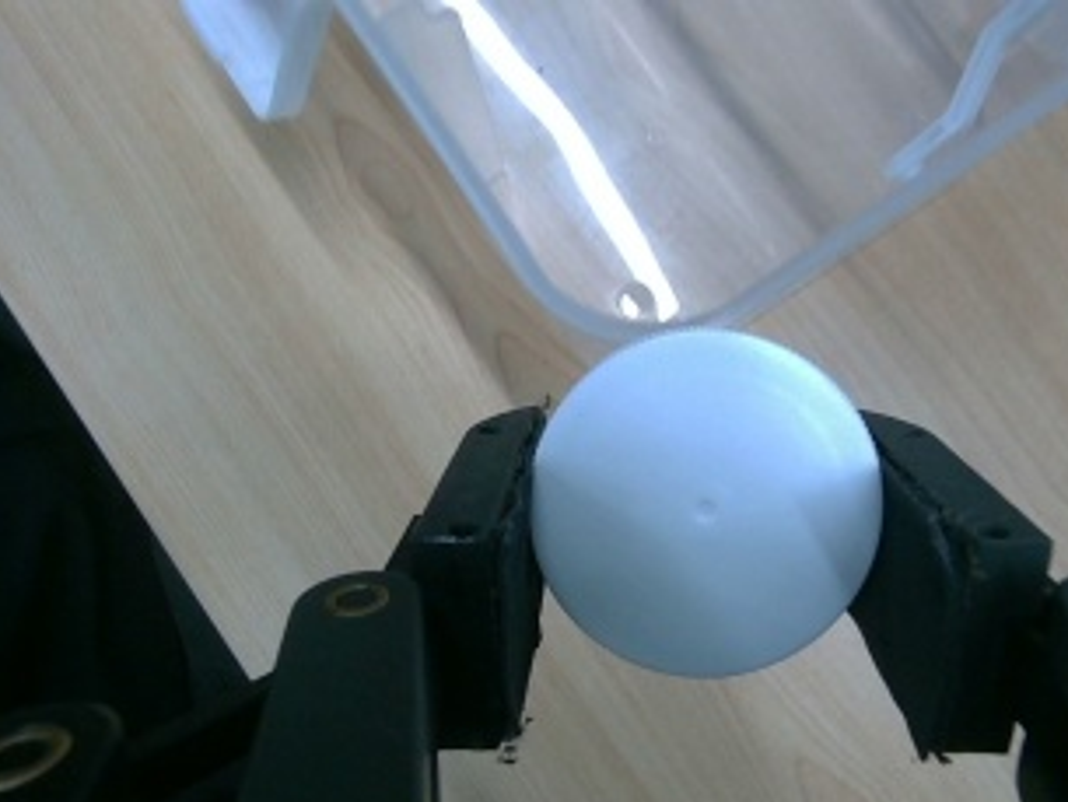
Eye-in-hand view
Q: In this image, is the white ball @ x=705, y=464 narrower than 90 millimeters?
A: yep
